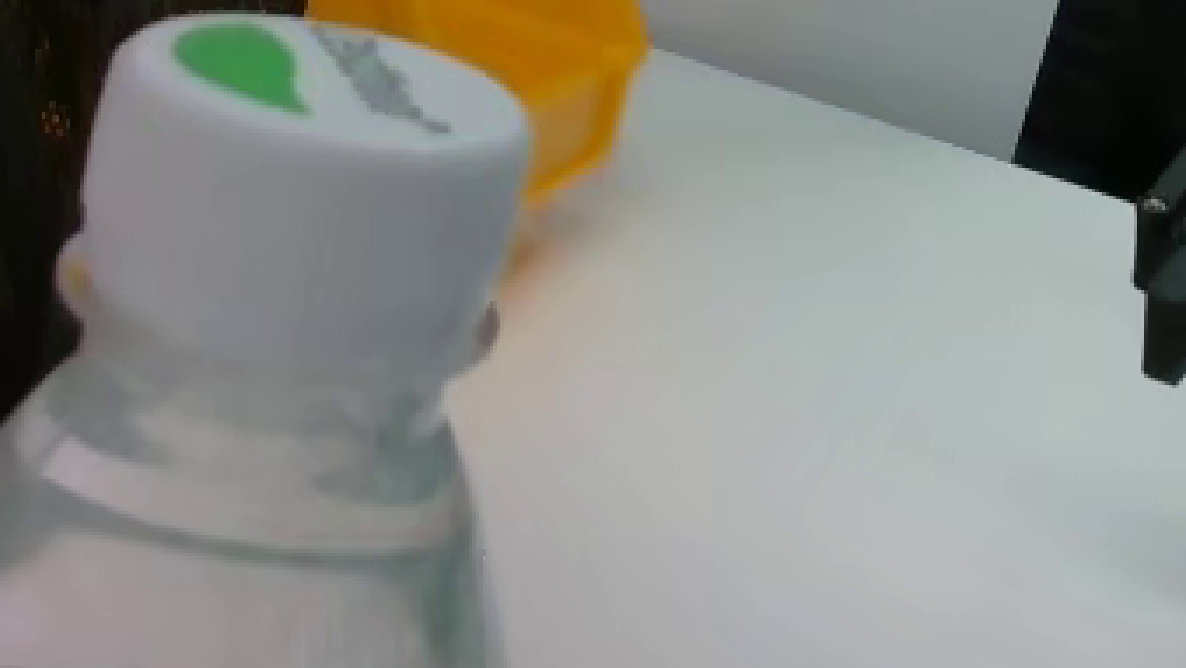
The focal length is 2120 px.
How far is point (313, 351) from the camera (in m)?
0.158
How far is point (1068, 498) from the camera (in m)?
0.560
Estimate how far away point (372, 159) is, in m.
0.155
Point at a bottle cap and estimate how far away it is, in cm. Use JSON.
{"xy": [299, 180], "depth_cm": 15.3}
